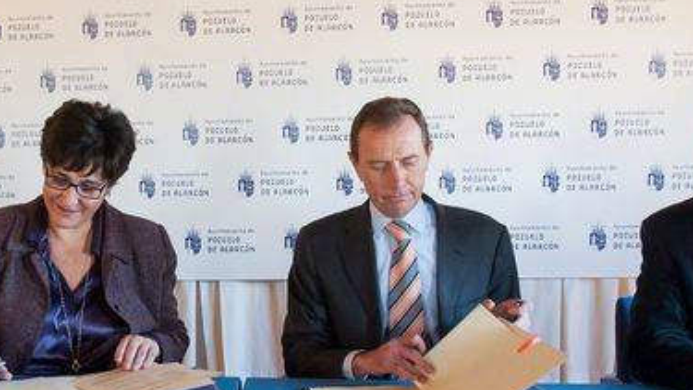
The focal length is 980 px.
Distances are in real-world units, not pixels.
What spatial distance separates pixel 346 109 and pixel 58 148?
1.87 m

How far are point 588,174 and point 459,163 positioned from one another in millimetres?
527

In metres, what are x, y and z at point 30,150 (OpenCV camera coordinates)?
(-1.37, -0.19, 4.14)

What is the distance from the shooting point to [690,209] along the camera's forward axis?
261cm

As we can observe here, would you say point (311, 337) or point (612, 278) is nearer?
point (311, 337)

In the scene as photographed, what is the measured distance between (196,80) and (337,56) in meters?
0.60

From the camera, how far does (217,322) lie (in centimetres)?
432

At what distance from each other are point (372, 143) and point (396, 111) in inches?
4.1

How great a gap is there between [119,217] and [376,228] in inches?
28.4

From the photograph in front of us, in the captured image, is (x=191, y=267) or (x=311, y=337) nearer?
(x=311, y=337)

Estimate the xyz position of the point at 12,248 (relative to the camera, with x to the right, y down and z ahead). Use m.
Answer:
(-0.91, 0.15, 2.57)

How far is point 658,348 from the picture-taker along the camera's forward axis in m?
2.42

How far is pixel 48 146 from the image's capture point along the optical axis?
250 cm

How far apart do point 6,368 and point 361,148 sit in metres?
1.08

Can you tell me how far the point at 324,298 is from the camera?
2751 millimetres

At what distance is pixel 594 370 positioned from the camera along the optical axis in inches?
177

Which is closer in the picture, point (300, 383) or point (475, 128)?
point (300, 383)

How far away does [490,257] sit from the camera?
2.78 metres

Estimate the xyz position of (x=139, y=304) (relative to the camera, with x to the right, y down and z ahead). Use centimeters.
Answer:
(-56, 30, 261)

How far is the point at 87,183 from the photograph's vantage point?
2532 mm

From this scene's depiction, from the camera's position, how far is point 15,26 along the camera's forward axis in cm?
408
